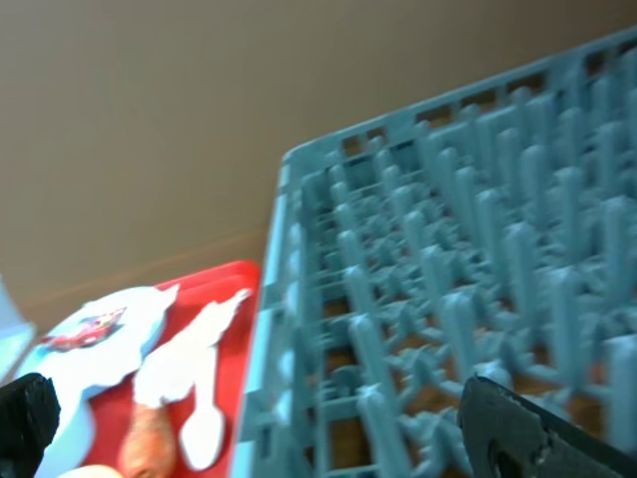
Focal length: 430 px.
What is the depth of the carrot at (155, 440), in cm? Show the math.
Real size ≈ 3.5 cm
Edges: (125, 440), (174, 440)
Size in the image = 174 - 125 = 49 px
Distance from the camera = focal length · real size / size in the image = 430 · 3.5 / 49 = 30.7 cm
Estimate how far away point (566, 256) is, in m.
0.329
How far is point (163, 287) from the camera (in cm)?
56.1
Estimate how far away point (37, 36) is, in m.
0.541
